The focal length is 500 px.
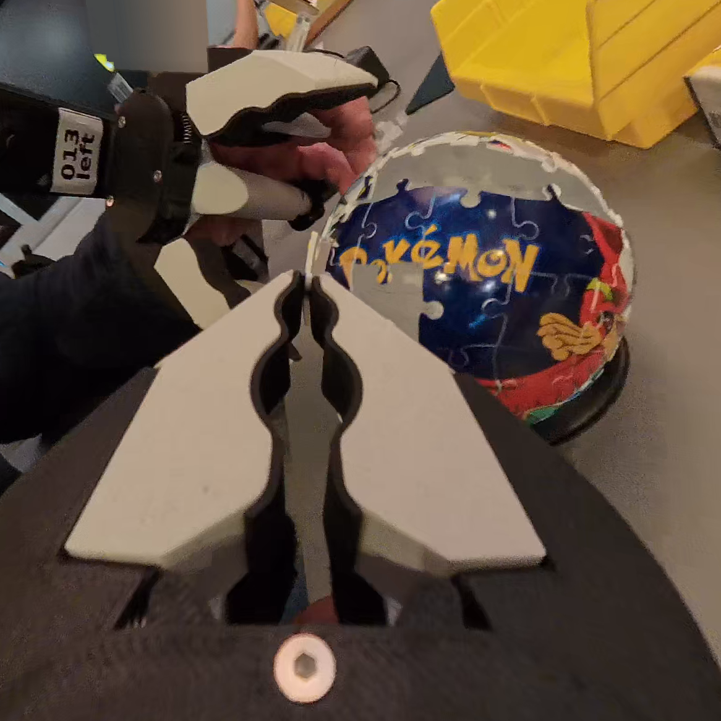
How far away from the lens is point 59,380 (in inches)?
16.32

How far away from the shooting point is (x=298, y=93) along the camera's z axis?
0.180m

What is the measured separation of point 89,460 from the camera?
0.073 metres

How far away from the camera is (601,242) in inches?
6.87

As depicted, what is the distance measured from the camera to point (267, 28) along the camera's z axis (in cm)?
225.9

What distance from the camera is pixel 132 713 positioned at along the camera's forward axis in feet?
0.152

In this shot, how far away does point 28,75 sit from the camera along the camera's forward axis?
2.833m

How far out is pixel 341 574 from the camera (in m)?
0.260

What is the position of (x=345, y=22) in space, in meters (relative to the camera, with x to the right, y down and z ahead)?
(-0.055, -0.943, 1.322)

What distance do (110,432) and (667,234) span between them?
0.279 m

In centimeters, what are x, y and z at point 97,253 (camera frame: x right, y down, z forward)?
(-20.3, -8.2, 35.1)

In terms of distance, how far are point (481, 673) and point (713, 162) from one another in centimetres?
30.8

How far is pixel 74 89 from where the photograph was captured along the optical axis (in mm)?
2940

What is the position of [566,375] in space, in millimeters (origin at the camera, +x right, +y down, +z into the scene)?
(68, 4, 182)

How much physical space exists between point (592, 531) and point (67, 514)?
72 millimetres

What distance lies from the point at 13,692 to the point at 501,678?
0.155 feet
